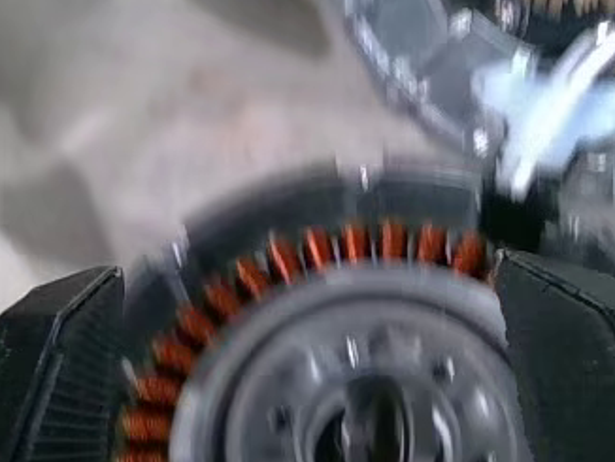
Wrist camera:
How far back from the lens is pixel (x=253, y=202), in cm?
14.1
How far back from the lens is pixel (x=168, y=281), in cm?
13.4
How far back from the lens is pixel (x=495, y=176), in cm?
12.4
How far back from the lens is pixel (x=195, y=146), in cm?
18.0
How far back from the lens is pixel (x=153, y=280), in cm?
13.4
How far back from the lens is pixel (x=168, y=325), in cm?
12.8
